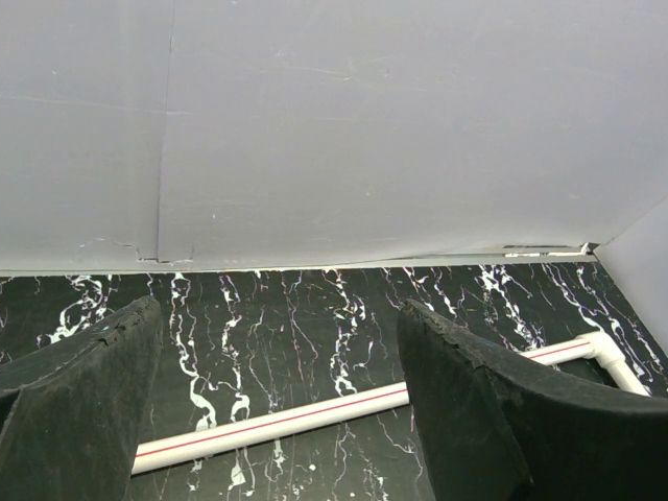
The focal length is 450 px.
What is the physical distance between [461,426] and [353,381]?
0.464 metres

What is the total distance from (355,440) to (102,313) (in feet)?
1.058

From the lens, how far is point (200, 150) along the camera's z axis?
0.444 m

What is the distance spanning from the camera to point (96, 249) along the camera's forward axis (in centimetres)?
51.2

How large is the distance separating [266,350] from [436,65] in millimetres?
360

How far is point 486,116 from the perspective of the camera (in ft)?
1.743

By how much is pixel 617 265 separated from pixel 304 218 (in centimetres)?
60.1

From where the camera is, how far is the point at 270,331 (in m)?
0.554

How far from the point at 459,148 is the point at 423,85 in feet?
0.388

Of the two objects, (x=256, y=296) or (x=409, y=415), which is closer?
(x=409, y=415)

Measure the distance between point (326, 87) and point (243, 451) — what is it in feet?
1.229

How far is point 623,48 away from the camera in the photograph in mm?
511

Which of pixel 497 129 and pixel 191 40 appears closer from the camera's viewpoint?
pixel 191 40

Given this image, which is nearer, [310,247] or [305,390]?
[305,390]

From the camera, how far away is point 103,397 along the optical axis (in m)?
0.097

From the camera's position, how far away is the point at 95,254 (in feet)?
1.700

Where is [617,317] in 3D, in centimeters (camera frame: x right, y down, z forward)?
(44.8, 10.7, 76.2)

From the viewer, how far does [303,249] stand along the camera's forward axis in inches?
24.42

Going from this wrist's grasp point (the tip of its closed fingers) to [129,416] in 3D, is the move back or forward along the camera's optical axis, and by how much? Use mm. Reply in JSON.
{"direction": "back", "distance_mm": 34}

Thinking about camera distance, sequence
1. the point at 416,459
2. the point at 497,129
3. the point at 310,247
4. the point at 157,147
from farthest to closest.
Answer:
the point at 310,247 → the point at 497,129 → the point at 416,459 → the point at 157,147

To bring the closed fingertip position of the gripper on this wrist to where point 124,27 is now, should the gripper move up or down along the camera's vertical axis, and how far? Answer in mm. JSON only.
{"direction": "up", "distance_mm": 193}

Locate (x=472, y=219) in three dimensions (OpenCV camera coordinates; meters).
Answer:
(0.201, -0.045, 0.690)

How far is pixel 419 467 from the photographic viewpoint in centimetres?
50.7

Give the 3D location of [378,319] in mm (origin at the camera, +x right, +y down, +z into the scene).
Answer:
(58, 93, 615)

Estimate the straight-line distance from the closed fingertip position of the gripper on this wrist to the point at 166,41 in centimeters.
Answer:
30.0

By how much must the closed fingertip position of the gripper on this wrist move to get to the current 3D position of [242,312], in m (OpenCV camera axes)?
(-0.096, 0.059, 0.409)

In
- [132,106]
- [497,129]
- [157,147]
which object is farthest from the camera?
[497,129]
